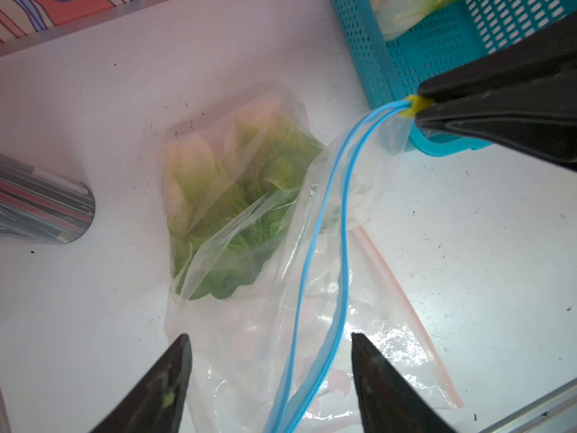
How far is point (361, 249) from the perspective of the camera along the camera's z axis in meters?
0.346

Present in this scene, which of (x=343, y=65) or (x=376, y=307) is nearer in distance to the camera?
(x=376, y=307)

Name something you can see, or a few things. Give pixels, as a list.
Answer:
- chinese cabbages (241, 195)
- blue zip track (312, 263)

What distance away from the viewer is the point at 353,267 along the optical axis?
0.341m

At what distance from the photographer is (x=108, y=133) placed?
324 millimetres

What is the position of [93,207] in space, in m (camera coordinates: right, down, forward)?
(-0.264, -0.012, 0.307)

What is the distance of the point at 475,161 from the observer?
1.246 feet

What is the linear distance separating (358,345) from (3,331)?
1.447 ft

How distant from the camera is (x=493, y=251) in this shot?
1.201ft

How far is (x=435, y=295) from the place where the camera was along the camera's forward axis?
349 mm

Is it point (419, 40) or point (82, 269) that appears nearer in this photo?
point (82, 269)

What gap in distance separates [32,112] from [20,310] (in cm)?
25.4

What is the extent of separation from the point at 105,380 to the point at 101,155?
0.276 m

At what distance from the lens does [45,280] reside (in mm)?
293

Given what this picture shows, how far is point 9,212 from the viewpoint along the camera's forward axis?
8.10 inches

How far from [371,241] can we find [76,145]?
0.433 m

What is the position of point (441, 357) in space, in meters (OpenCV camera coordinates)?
(0.201, 0.174, 0.340)

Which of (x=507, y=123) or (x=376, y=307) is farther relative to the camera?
(x=376, y=307)
